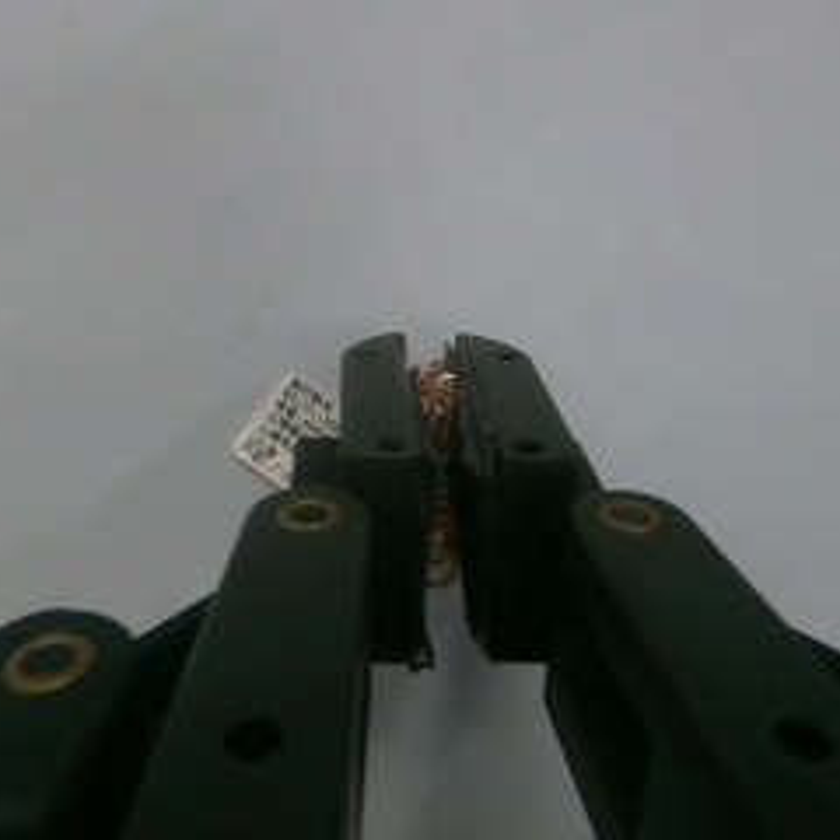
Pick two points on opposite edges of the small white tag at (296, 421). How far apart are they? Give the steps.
Actual size: about 1.5 cm
Opposite edges: (259, 472), (319, 391)
Apparent size = sqrt((319 - 259)^2 + (472 - 391)^2) = 101 px
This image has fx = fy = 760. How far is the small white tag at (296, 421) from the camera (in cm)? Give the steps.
Depth = focal length * actual size / apparent size = 760 * 1.5 / 101 = 11.3 cm
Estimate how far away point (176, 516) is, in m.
0.109
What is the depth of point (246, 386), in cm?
11.5
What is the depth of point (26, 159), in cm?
12.2
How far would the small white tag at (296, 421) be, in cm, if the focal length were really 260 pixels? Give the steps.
Depth = focal length * actual size / apparent size = 260 * 1.5 / 101 = 3.9 cm
